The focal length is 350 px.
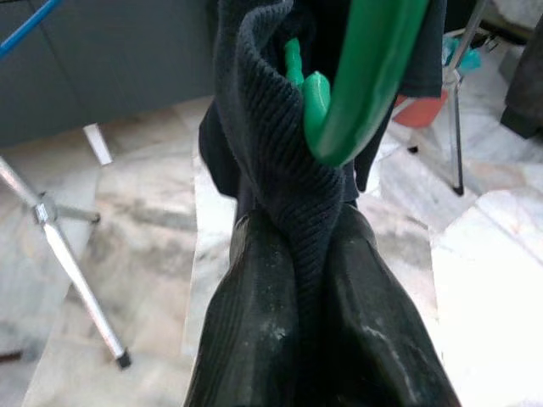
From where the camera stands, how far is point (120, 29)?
2.667 ft

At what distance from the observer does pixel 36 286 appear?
2.866 ft

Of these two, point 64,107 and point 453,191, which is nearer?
point 64,107

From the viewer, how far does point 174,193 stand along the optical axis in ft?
3.56

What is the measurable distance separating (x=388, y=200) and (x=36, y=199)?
918 mm

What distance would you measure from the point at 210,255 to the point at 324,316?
0.91 metres

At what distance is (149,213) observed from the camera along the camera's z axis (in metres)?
1.03

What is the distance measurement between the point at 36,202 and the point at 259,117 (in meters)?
0.71

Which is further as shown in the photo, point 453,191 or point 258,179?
point 453,191

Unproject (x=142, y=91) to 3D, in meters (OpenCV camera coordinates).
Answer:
(-0.369, -0.309, 0.953)

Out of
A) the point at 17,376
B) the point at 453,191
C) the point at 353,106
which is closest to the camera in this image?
the point at 353,106

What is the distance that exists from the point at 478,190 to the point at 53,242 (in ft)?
3.92

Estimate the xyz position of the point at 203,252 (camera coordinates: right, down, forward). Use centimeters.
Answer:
(-19.7, 13.5, 94.9)

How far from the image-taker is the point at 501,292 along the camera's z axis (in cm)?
89.8

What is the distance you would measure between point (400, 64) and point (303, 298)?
4.4 cm

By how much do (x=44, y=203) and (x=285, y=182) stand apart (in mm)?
726

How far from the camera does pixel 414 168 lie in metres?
1.18

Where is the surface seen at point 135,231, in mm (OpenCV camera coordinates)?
(-402, 83, 989)

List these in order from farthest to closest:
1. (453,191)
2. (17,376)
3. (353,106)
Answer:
(453,191), (17,376), (353,106)

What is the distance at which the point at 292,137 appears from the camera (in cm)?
6.0

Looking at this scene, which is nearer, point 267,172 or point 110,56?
point 267,172

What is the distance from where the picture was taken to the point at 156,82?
3.124ft

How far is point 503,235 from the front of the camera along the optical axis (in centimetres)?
101.4
